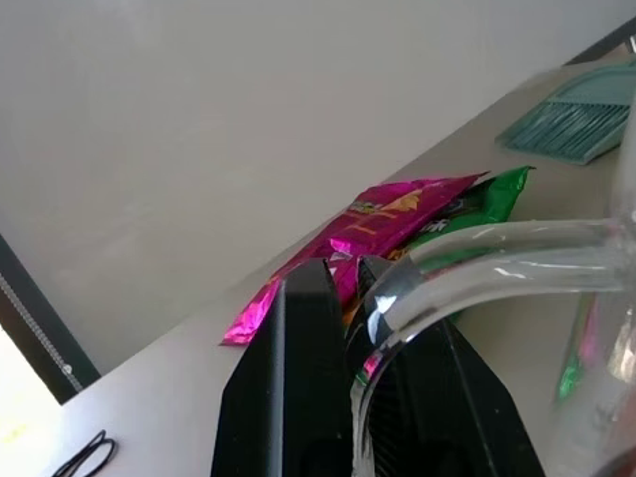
> The spot at pixel (439, 66) closer than 40 centimetres to the lens?
nope
> Give the 3D distance separating the spot at pixel (315, 301) and the spot at pixel (485, 141). No need to be exact.
about 58 centimetres
> Need depth of the spot at pixel (308, 60) from the camera. No need to be exact.
about 71 centimetres
> As seen in the photo, which lies farther from the camera: the spot at pixel (425, 23) or the spot at pixel (426, 254)?
the spot at pixel (425, 23)
> Can you measure the spot at pixel (426, 254) to the spot at pixel (33, 232)? No need to be exact.
about 59 centimetres
> The spot at pixel (33, 232) is less than 97 centimetres from camera, true?
yep
> Identify whichever of the spot at pixel (485, 141) and the spot at pixel (315, 301) lies farther from the camera.
the spot at pixel (485, 141)
